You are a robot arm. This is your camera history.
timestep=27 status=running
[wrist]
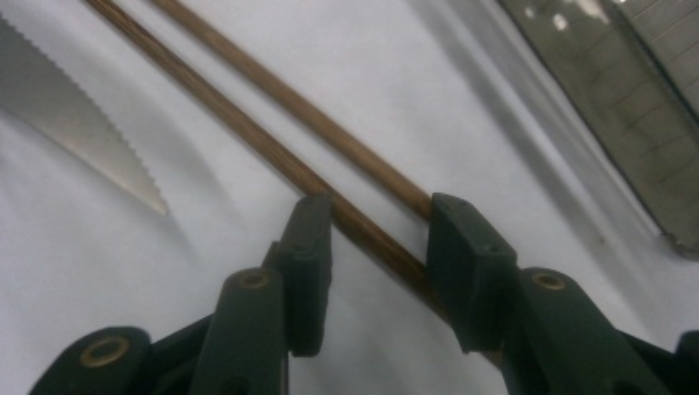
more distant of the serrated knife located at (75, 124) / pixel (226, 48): pixel (226, 48)
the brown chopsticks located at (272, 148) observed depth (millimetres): 113
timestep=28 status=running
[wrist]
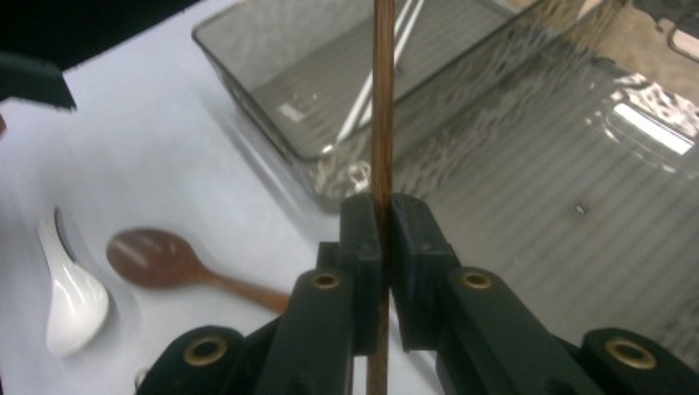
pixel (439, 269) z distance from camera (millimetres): 73
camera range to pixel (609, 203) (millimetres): 238
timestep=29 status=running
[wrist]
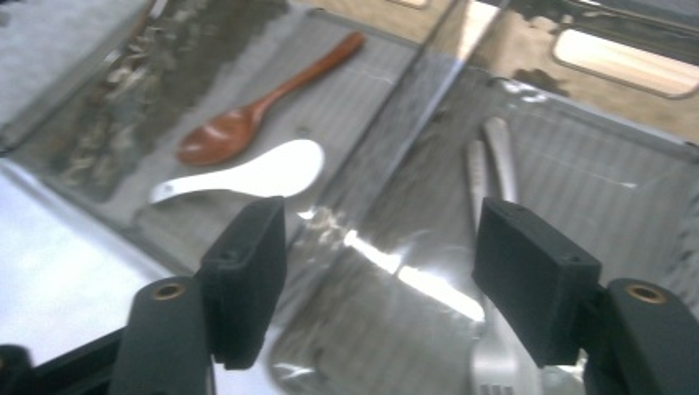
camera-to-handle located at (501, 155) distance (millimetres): 251
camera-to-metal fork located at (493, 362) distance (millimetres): 199
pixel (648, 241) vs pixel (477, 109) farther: pixel (477, 109)
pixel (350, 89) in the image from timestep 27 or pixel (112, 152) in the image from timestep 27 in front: pixel (112, 152) in the image from timestep 27
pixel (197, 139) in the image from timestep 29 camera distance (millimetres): 264
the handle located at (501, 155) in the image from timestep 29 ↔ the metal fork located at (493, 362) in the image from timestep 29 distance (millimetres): 135
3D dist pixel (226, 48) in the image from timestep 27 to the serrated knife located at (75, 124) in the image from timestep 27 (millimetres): 49
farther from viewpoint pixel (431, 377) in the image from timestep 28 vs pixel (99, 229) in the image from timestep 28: pixel (99, 229) in the image from timestep 28
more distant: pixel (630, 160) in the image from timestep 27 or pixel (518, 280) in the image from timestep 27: pixel (630, 160) in the image from timestep 27
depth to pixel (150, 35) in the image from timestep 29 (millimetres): 352
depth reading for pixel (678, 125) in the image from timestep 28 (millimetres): 257
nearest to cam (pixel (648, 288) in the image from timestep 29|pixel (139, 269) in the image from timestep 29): pixel (648, 288) in the image from timestep 29
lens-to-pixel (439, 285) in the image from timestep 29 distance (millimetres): 223
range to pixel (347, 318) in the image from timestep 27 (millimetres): 110
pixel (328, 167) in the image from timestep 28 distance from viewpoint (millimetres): 203
